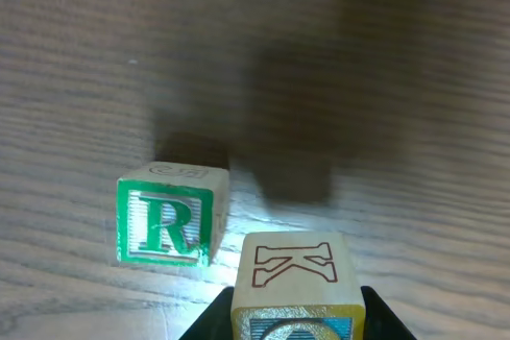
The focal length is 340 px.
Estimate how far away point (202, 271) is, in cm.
14.4
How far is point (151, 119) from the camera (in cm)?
12.8
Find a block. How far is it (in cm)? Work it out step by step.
Position in the image: (296, 307)
Opposite edges: (233, 303), (363, 303)
Apparent size = 363 − 233 = 130 px
True size ≈ 2.9 cm
Depth = focal length × true size / apparent size = 340 × 2.9 / 130 = 7.6 cm
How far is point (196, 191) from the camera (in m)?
0.104
